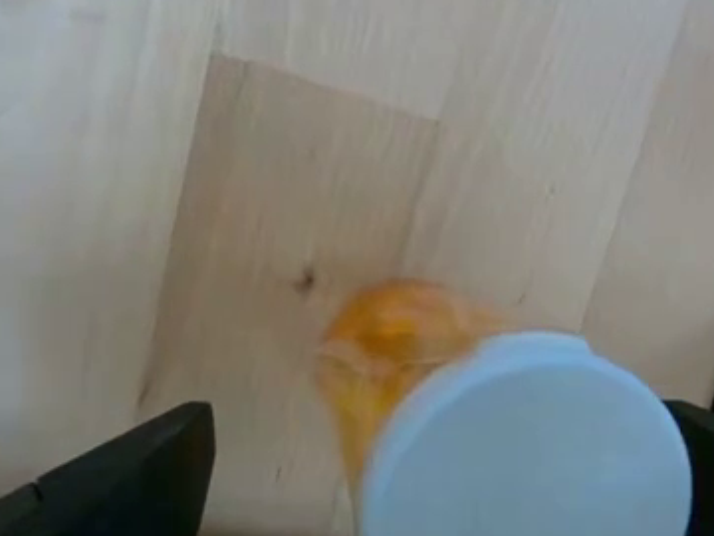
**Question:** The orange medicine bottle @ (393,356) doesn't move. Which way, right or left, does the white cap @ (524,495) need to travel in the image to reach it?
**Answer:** left

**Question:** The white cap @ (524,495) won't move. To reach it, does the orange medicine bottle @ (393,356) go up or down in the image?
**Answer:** down

